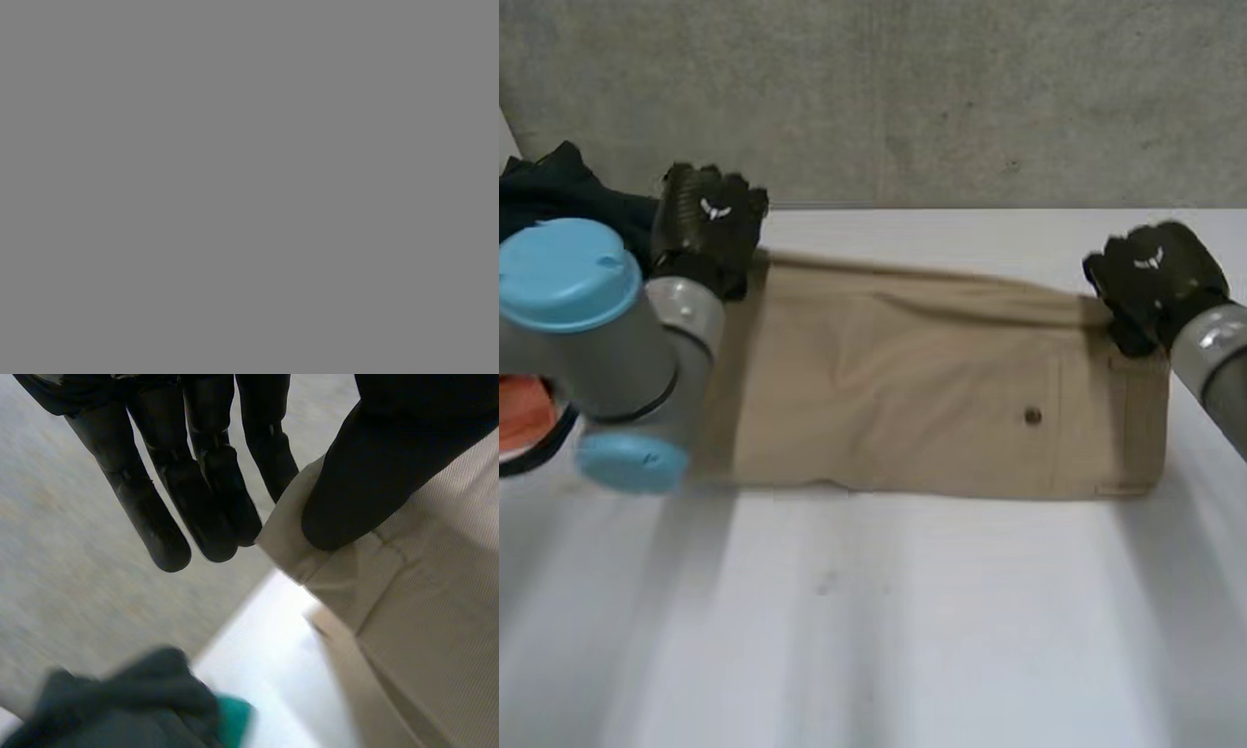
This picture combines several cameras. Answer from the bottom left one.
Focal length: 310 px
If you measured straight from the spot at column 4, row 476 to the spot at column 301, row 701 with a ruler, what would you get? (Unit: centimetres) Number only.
58.1

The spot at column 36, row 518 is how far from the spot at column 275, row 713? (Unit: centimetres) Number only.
50.6

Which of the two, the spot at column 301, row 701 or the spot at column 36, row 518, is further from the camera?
spot at column 36, row 518

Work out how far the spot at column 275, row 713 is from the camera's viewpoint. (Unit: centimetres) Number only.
32.0

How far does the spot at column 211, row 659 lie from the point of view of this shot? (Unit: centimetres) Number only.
57.2

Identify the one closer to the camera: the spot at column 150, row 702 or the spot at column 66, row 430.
spot at column 150, row 702

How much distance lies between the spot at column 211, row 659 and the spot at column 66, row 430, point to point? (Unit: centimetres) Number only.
48.1

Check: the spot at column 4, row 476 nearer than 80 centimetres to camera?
Yes.

